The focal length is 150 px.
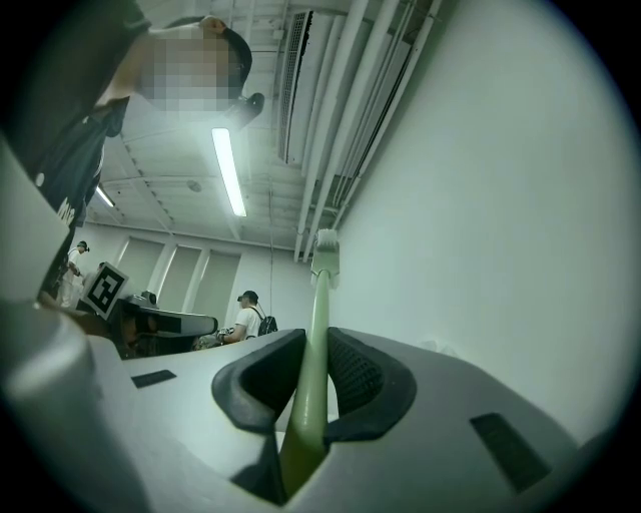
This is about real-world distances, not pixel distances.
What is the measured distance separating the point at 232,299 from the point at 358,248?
2.219m

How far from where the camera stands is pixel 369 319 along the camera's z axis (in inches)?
38.27

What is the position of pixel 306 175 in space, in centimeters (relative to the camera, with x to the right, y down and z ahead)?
(-12.2, -76.2, 137.6)

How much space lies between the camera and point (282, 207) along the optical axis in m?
2.210

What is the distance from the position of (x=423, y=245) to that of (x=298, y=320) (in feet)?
7.338

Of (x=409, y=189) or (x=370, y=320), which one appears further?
(x=370, y=320)

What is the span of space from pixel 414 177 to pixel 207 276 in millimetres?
3268

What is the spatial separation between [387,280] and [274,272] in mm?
2217

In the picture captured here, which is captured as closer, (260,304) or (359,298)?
(359,298)

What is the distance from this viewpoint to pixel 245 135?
1.250m

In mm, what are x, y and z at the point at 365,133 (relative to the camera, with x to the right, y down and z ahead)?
(382, -1004, 1038)

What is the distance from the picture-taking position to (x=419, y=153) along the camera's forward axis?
2.153 feet

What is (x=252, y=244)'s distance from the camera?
285.4 cm

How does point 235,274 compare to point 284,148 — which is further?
point 235,274

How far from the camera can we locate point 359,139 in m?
1.090

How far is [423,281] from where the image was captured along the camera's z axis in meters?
0.589

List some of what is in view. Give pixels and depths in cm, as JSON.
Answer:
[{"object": "handle", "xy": [313, 340], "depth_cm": 10.1}]

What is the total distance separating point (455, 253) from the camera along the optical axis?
451 mm
